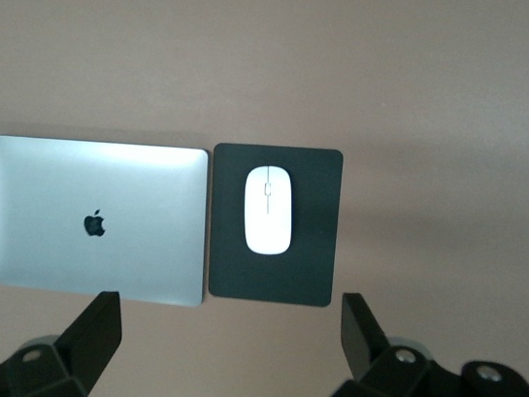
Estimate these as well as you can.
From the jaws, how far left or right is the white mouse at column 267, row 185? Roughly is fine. 1 inch to the right.
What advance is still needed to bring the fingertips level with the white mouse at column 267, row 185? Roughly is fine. About 12 inches.
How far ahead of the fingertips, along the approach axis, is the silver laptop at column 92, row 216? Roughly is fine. About 13 inches.
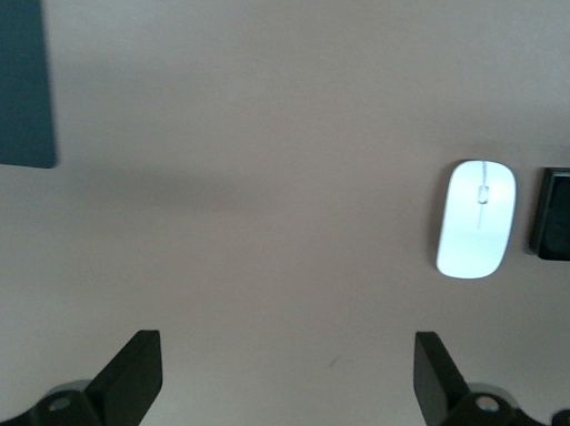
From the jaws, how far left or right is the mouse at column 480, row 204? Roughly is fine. 6 inches to the right.
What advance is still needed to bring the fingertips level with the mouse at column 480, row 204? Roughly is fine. About 8 inches.
